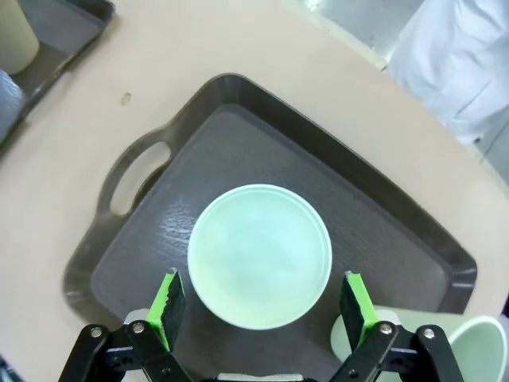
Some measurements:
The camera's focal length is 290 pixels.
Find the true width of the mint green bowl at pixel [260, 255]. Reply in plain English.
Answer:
0.115 m
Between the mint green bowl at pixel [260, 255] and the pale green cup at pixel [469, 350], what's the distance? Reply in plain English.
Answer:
Just about 0.189 m.
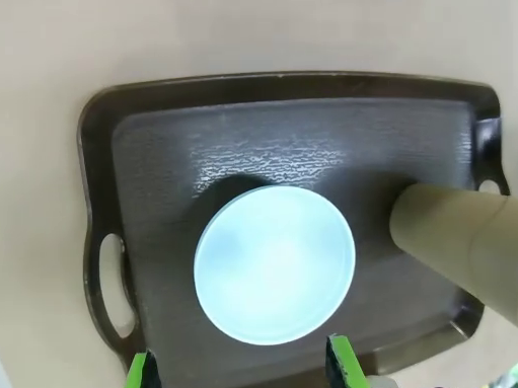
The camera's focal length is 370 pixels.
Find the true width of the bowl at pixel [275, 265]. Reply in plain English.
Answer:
0.122 m
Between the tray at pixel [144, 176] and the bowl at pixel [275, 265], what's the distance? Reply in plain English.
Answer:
Just about 0.119 m.
